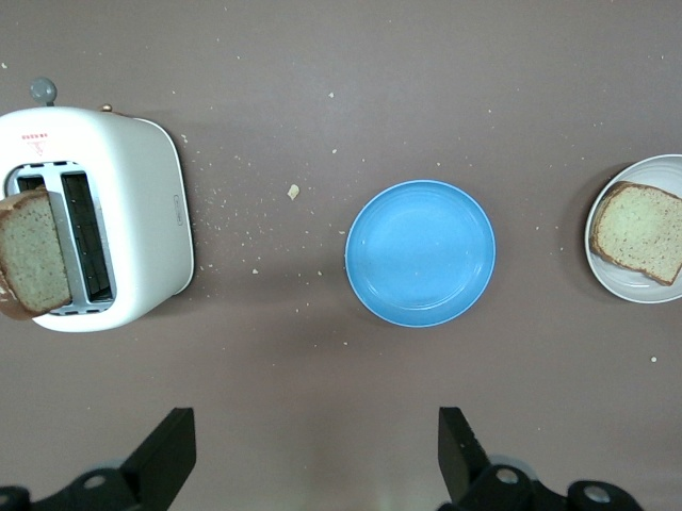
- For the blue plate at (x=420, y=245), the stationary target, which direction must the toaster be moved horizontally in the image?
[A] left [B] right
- [B] right
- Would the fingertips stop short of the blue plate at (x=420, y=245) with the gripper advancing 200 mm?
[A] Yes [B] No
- [A] Yes
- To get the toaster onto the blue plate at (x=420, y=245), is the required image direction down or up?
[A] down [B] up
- [A] down
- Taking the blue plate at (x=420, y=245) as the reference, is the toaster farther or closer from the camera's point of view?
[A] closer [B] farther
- [A] closer
